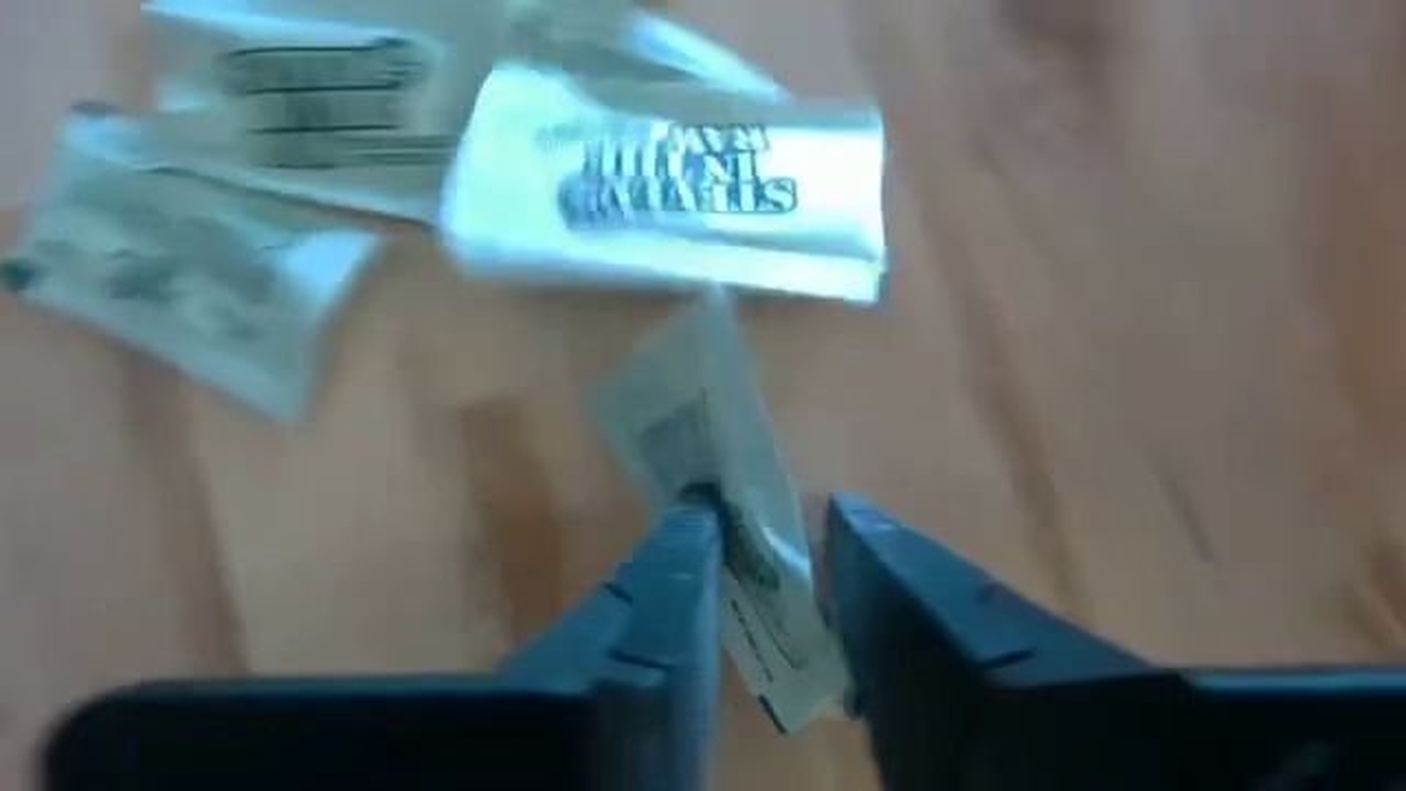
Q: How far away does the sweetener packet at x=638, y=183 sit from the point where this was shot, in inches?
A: 3.4 in.
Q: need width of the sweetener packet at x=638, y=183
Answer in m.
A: 0.025 m.
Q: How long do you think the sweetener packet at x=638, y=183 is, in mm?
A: 51 mm.
